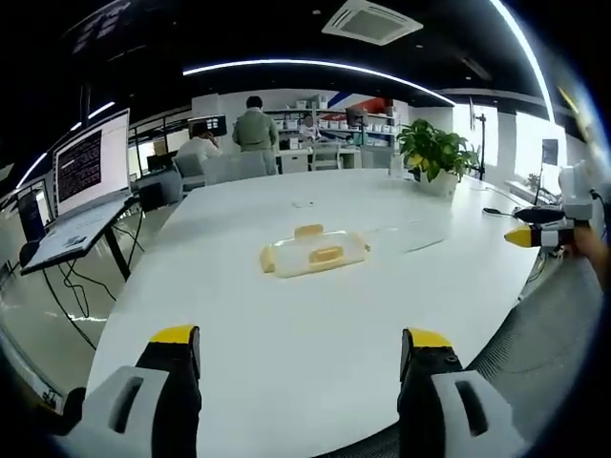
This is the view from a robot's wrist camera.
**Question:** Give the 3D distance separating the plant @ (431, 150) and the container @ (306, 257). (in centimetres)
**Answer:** 70.3

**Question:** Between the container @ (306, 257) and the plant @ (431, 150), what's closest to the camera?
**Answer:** container

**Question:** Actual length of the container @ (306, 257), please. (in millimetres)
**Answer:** 213

